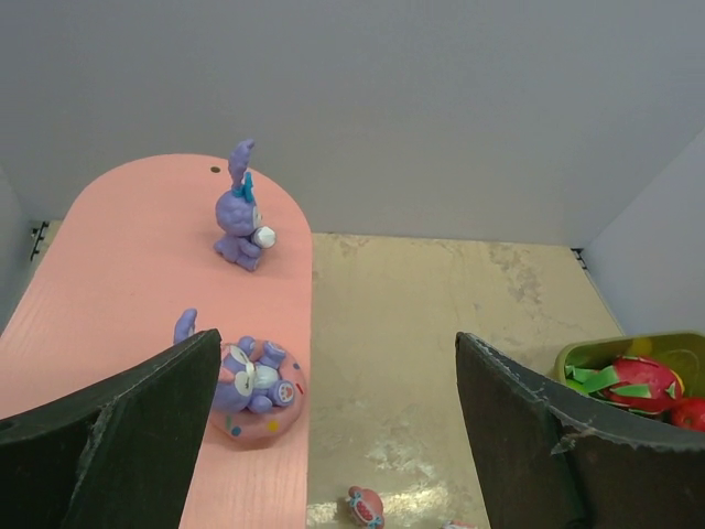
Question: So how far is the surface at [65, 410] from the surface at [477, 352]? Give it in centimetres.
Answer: 9.8

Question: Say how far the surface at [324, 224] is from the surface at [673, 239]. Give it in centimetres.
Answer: 72.1

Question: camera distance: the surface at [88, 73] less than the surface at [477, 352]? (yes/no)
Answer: no

